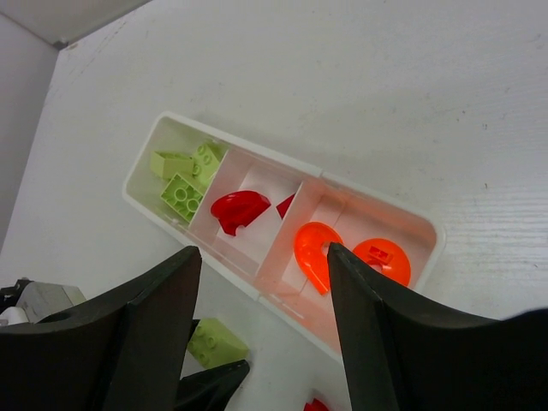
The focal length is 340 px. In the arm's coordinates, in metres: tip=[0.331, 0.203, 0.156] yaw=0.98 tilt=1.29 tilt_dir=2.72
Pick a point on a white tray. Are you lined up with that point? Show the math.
White tray: pixel (334, 203)
Where the gripper would land, going straight down: (360, 286)
Offset right in the picture ≈ -0.011 m
Offset up in the picture ≈ 0.067 m
Picture right, in the arm's axes = (cos(yaw), sin(yaw)) = (cos(0.98), sin(0.98)) = (0.557, 0.830)
Picture up, in the arm's axes = (-sin(yaw), cos(yaw)) = (-0.830, 0.557)
Move = offset right · picture right + offset up · picture up = -0.011 · (0.557, 0.830) + 0.067 · (-0.830, 0.557) = (-0.062, 0.028) m
Target = tip + move = (0.331, 0.203) + (-0.062, 0.028) = (0.269, 0.231) m
Distance to move = √((-0.062)² + 0.028²) = 0.068 m
Lined up (within 0.02 m)? 0.068 ≥ 0.02, so no
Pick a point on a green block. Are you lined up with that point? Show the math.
Green block: pixel (214, 346)
Where the gripper would land, going straight down: (360, 286)
Offset right in the picture ≈ -0.123 m
Offset up in the picture ≈ -0.041 m
Picture right, in the arm's axes = (cos(yaw), sin(yaw)) = (cos(0.98), sin(0.98)) = (0.557, 0.830)
Picture up, in the arm's axes = (-sin(yaw), cos(yaw)) = (-0.830, 0.557)
Move = offset right · picture right + offset up · picture up = -0.123 · (0.557, 0.830) + (-0.041) · (-0.830, 0.557) = (-0.034, -0.125) m
Target = tip + move = (0.331, 0.203) + (-0.034, -0.125) = (0.297, 0.078) m
Distance to move = √((-0.034)² + (-0.125)²) = 0.130 m
Lined up (within 0.02 m)? 0.130 ≥ 0.02, so no
